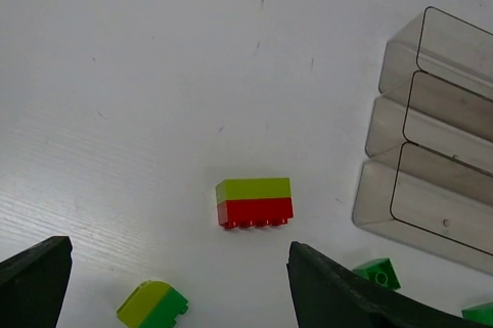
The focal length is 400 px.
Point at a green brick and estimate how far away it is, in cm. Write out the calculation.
Position in the image: (232, 189)
Opposite edges: (215, 192), (290, 185)
Size in pixels = sqrt((290 - 215)**2 + (192 - 185)**2) = 75 px
True size ~ 6.9 cm
Depth = focal length * true size / size in pixels = 400 * 6.9 / 75 = 36.8 cm
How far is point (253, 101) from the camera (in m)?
0.413
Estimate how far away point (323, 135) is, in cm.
42.5
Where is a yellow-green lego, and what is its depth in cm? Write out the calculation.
Position in the image: (150, 310)
Opposite edges: (133, 292), (173, 326)
Size in pixels = sqrt((173 - 133)**2 + (326 - 292)**2) = 52 px
True size ~ 4.3 cm
Depth = focal length * true size / size in pixels = 400 * 4.3 / 52 = 33.1 cm
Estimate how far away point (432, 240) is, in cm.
42.2
